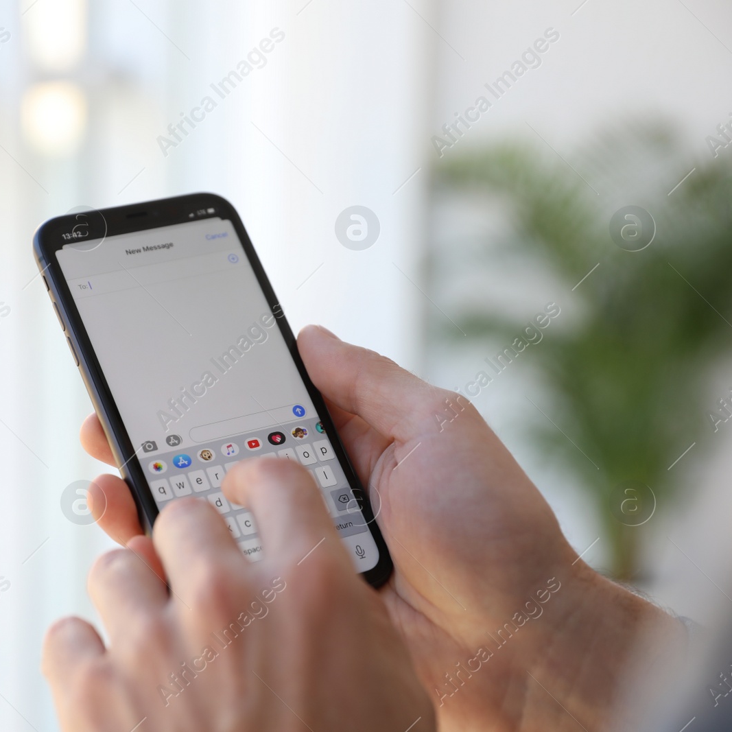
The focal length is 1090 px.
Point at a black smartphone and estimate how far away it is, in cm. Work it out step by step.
Pixel: (196, 361)
Edges: (84, 210), (374, 585)
Span in pixels = √((374 − 84)² + (585 − 210)²) = 474 px
Actual span ≈ 16.2 cm
Depth = focal length × actual span / span in pixels = 1090 × 16.2 / 474 = 37.3 cm
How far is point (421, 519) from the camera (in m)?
0.357
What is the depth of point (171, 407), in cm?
36.4
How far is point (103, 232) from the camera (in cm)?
38.8
